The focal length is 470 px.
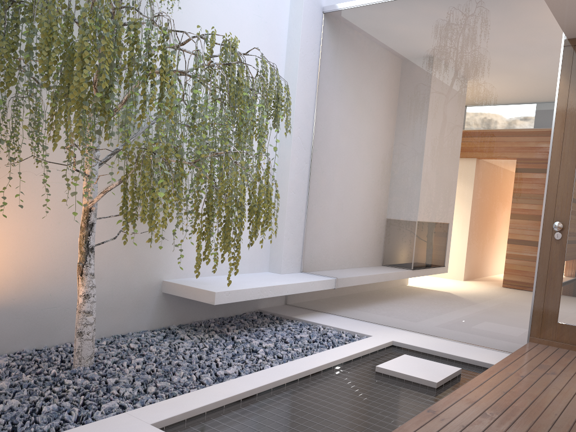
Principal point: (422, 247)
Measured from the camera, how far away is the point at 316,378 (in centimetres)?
320

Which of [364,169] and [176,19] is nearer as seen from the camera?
[176,19]

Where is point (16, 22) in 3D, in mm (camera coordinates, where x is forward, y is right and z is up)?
(2161, -1869, 1029)

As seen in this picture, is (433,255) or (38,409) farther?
(433,255)

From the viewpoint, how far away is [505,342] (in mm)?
4048

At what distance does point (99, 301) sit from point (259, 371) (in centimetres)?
152

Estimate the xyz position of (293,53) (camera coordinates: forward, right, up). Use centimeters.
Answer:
(483, -134, 199)

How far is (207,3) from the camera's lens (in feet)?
13.4

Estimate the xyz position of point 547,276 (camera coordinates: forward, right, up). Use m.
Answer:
(3.86, 1.04, -0.23)

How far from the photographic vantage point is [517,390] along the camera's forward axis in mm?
2757

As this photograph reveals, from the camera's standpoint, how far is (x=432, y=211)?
4384 mm

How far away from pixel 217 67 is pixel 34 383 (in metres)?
2.07

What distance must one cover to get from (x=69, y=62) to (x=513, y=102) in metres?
3.05

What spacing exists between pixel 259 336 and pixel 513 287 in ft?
7.22

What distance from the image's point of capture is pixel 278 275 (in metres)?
4.81

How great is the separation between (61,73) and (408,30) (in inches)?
120

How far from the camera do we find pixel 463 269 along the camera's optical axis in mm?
4236

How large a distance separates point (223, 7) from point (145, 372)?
124 inches

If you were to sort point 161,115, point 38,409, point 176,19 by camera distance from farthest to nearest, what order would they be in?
point 176,19, point 38,409, point 161,115

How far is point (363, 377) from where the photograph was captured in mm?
3294

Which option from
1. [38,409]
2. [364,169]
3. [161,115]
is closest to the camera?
[161,115]

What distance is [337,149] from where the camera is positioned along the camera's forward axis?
16.2 ft

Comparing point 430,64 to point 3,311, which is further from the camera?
point 430,64
